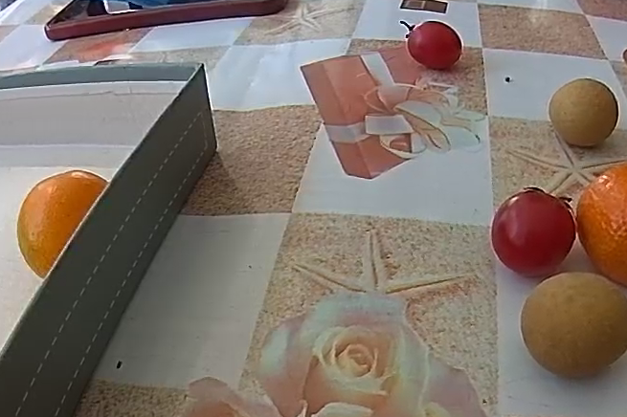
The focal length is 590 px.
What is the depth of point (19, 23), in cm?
32.9
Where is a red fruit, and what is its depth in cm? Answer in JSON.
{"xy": [432, 42], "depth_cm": 23.5}
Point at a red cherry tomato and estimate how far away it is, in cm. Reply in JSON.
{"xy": [533, 228], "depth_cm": 15.3}
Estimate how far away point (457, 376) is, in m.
0.14
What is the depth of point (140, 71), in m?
0.19
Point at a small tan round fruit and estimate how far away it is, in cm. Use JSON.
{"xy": [575, 318], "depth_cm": 12.8}
